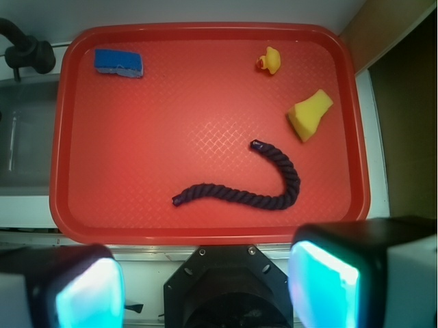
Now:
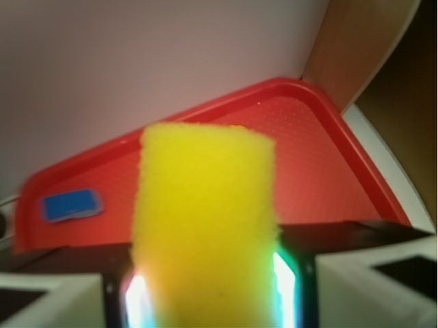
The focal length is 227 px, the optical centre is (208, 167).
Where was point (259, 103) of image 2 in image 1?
[296, 41]
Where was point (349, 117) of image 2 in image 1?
[359, 80]
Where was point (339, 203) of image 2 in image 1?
[323, 138]
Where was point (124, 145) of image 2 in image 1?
[177, 31]
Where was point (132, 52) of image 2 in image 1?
out of view
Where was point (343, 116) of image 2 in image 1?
[355, 77]
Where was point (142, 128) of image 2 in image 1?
[195, 22]
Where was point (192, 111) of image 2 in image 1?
[242, 24]
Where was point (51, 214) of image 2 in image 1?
[100, 64]
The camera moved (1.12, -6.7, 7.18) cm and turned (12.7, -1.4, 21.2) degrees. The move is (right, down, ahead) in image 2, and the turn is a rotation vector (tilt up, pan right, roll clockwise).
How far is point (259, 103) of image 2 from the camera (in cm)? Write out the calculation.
Same point in image 1: (296, 41)
Lens distortion: too large to triangulate
Depth by eye ~ 28.1 cm
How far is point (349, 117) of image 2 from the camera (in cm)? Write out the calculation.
Same point in image 1: (359, 80)
Lens distortion: too large to triangulate
Depth by eye ~ 26.6 cm
